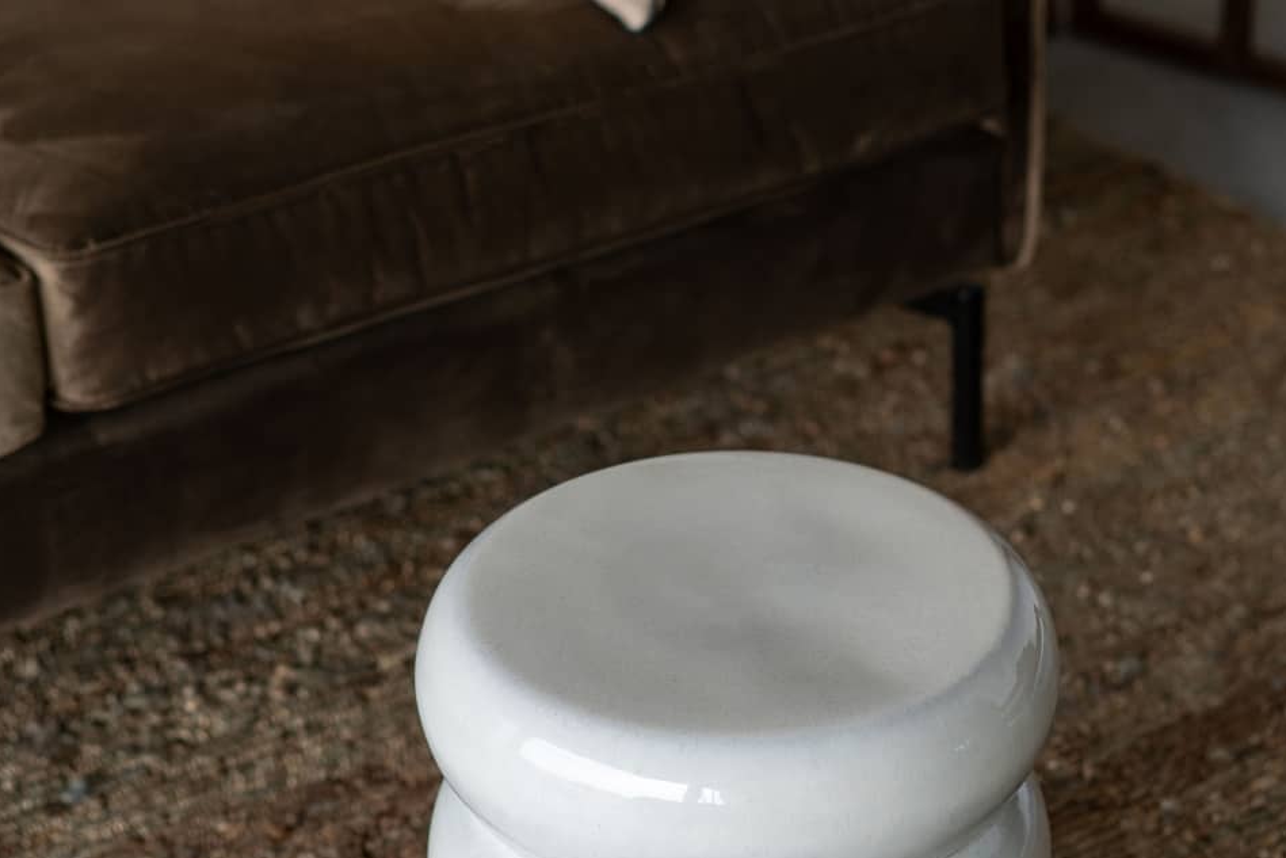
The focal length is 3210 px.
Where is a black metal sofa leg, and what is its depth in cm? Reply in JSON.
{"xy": [964, 365], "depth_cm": 275.7}
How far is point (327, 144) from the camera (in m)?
2.29
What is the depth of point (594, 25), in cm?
243.7
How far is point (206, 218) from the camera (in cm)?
222.9
